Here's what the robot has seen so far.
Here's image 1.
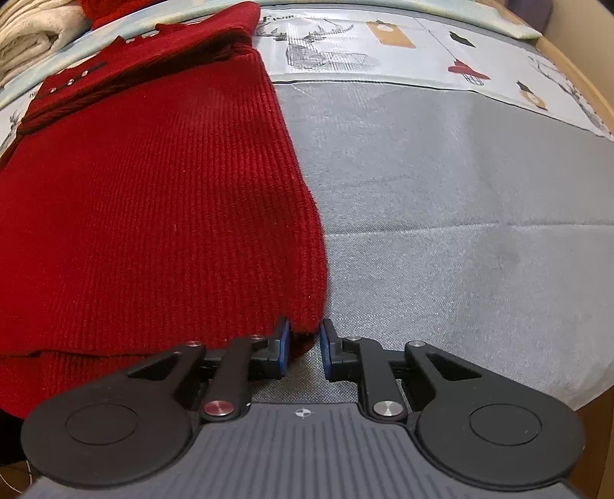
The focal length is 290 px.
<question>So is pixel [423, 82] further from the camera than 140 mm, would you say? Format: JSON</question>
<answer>{"result": true}</answer>
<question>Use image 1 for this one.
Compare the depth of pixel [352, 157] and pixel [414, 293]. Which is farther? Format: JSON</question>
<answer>{"result": "pixel [352, 157]"}</answer>
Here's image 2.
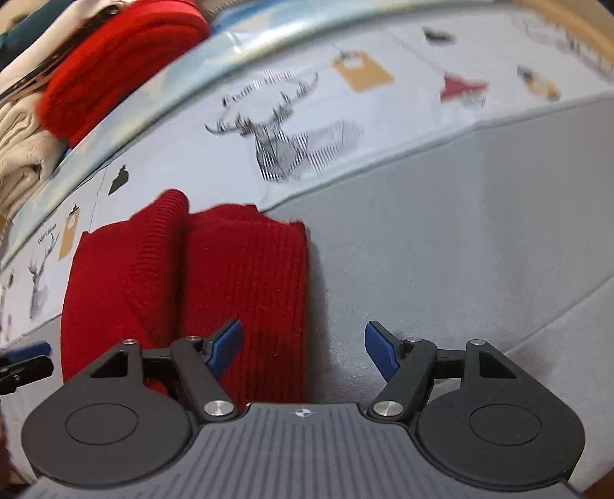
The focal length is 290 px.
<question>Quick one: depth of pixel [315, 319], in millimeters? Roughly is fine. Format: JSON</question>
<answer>{"result_mm": 221}</answer>
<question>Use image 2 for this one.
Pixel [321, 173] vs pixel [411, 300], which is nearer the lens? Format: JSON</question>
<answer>{"result": "pixel [411, 300]"}</answer>
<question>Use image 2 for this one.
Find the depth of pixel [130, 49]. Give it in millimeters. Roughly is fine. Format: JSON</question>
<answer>{"result_mm": 483}</answer>
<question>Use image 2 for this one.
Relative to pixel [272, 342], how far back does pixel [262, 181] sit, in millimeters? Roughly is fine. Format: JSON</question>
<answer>{"result_mm": 138}</answer>
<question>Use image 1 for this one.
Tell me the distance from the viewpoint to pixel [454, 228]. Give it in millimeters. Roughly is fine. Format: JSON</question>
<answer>{"result_mm": 199}</answer>
